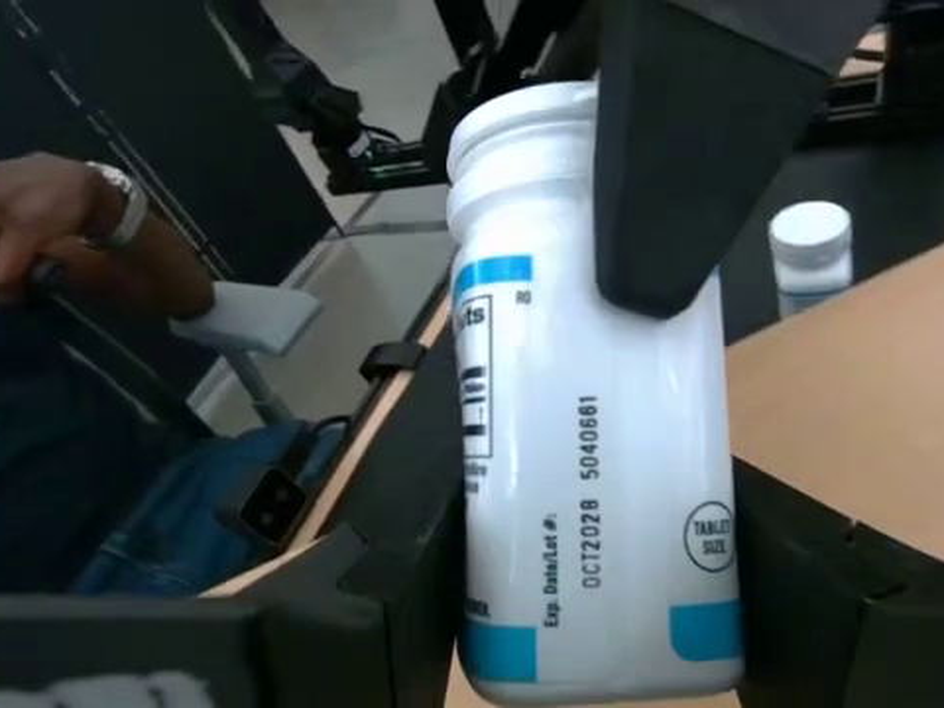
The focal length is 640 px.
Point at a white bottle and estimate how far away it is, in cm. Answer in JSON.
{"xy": [602, 608], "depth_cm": 7.8}
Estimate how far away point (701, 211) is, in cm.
8.4
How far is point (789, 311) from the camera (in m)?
0.370
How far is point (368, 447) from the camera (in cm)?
46.8
